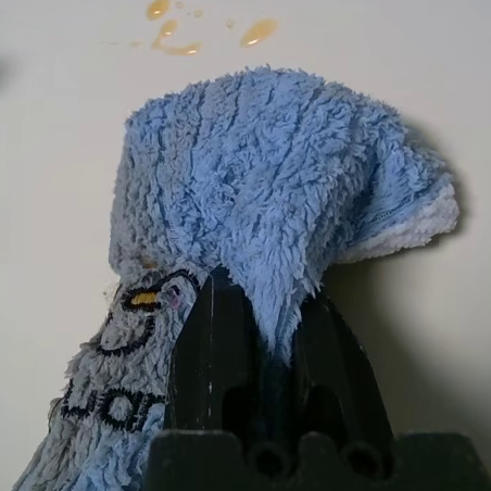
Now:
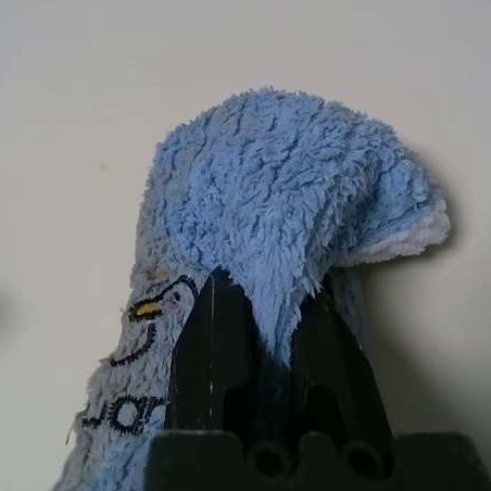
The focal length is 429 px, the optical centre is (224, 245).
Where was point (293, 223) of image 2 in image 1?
moved
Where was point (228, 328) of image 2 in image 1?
on the gripper
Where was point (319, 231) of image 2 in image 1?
moved
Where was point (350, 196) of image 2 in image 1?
moved
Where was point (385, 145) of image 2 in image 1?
moved
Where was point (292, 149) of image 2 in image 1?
moved
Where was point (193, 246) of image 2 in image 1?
moved
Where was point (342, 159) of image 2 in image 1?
moved
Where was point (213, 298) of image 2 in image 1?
on the gripper
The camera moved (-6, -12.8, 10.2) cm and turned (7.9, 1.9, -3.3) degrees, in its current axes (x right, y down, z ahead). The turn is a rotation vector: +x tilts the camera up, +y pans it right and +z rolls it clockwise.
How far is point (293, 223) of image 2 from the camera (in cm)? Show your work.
Match in image 1: it moved, so can't triangulate
Depth by eye ≈ 9.7 cm
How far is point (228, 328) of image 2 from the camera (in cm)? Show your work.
Match in image 1: it moves with the camera, so can't triangulate
Depth by eye ≈ 8.8 cm
